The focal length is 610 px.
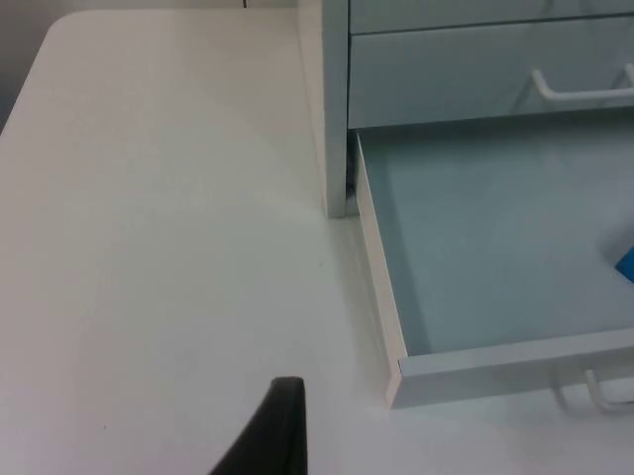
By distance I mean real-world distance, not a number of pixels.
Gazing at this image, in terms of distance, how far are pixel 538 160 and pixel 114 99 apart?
392 mm

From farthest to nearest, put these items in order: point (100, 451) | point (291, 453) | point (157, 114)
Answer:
point (157, 114), point (100, 451), point (291, 453)

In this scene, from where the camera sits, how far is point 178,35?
0.642 meters

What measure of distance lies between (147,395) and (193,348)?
1.70 inches

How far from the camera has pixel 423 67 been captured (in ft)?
1.261

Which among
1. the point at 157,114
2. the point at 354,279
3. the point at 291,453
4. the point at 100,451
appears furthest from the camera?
the point at 157,114

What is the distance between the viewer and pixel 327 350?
426mm

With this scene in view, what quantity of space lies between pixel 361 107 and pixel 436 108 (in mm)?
52

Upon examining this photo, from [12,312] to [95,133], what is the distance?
0.188m

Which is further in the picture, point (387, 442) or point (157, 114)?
point (157, 114)

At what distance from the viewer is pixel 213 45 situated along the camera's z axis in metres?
0.631

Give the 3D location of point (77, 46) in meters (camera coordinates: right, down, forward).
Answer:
(-0.251, -0.209, 0.632)

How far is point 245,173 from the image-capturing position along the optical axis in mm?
526

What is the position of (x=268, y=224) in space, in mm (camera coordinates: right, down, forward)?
(-42, -20, 493)

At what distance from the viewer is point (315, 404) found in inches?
15.88

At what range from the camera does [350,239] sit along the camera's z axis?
483 mm

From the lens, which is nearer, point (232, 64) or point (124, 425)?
point (124, 425)

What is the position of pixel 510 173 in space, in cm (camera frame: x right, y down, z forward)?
(15.8, -6.2, 50.9)

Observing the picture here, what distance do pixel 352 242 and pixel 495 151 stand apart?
15.2 centimetres

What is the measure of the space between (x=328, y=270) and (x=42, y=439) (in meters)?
0.224

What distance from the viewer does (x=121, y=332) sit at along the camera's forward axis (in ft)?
1.431

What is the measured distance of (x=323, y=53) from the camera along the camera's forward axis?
36.9cm

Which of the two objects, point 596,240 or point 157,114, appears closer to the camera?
point 596,240
